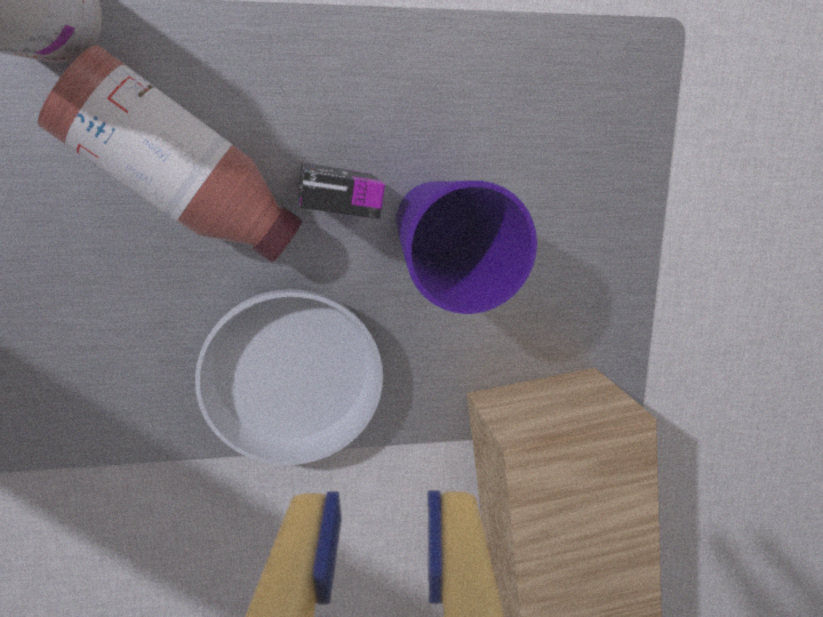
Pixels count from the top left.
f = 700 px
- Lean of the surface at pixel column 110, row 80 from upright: 48°
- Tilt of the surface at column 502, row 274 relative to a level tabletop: 84°
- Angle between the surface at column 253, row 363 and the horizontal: 0°
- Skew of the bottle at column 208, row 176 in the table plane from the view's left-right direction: 38°
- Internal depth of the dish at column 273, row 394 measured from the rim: 0.8 inches
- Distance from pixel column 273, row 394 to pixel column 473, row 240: 6.2 inches
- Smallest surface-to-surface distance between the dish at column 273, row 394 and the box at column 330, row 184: 2.1 inches
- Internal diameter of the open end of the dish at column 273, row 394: 4.2 inches
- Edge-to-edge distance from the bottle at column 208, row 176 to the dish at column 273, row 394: 0.7 inches
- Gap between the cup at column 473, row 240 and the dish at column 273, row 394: 1.9 inches
